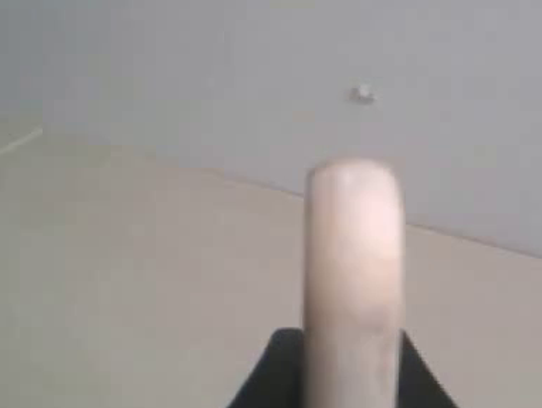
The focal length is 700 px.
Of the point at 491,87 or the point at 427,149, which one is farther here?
the point at 427,149

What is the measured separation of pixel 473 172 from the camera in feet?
1.808

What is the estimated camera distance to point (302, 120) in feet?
2.094

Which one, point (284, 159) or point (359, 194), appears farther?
point (284, 159)

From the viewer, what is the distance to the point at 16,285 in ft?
2.245

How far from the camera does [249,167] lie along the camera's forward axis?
72.2 cm

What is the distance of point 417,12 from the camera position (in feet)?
1.653

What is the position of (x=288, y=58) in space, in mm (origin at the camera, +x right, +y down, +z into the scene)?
(16, -127, 609)

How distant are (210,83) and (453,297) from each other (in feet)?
1.029

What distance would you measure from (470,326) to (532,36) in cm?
21.7

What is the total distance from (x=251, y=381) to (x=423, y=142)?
1.611ft

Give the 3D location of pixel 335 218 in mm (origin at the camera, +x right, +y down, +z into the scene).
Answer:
(7, 2, 80)

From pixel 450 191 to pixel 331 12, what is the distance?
0.177 meters

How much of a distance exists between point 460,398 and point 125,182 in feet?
1.567

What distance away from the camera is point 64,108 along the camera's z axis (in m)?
0.884

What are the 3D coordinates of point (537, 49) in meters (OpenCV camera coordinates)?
(0.181, -0.106, 0.462)

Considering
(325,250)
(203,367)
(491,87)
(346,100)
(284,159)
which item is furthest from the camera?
(284,159)

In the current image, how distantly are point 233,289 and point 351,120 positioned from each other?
0.179 meters

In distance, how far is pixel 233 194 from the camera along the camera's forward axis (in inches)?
29.41

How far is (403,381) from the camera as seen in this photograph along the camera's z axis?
96 mm

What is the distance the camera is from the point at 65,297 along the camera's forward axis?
25.69 inches

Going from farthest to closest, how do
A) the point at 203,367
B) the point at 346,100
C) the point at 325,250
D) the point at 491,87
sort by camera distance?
the point at 346,100 → the point at 203,367 → the point at 491,87 → the point at 325,250

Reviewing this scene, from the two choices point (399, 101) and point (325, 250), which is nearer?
point (325, 250)
